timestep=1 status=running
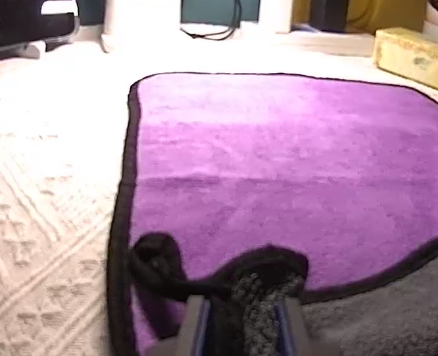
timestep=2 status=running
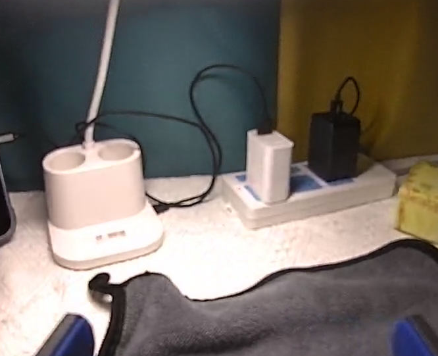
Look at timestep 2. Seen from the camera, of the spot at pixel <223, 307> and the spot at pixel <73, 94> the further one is the spot at pixel <73, 94>.
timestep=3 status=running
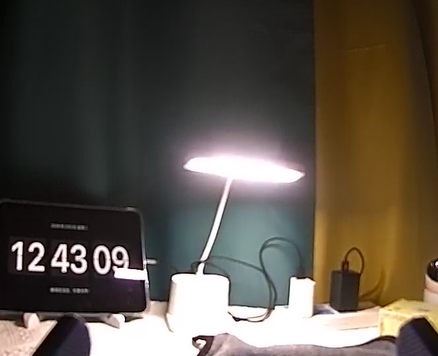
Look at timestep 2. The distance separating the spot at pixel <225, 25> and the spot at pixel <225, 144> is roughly 0.127 m.
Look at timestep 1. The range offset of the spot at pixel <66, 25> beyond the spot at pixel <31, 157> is 0.209 m.
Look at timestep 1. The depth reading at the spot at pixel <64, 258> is 0.161 m.
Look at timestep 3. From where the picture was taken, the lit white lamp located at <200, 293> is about 0.614 m away.
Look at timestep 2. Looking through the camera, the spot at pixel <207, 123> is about 0.416 m away.
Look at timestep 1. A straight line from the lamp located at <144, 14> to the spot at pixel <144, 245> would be 0.385 m long.
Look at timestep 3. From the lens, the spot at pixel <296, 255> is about 0.689 m away.
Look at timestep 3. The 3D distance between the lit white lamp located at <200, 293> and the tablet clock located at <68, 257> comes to 0.217 m.
